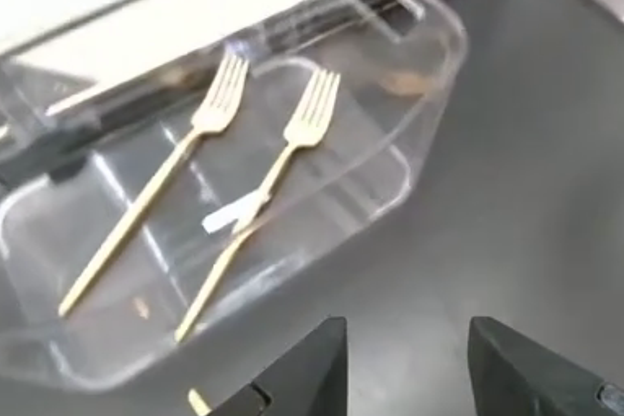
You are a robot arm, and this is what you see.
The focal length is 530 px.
Teleop check: in the wrist view, should I jog up or down to line up with the copper fork near (x=312, y=119), and how far? Round it. 2 centimetres up
Would you say the copper fork near (x=312, y=119) is left or right of the gripper? left
How far should the end effector advance along its axis to be level with the copper fork near (x=312, y=119)? Round it. 26 centimetres
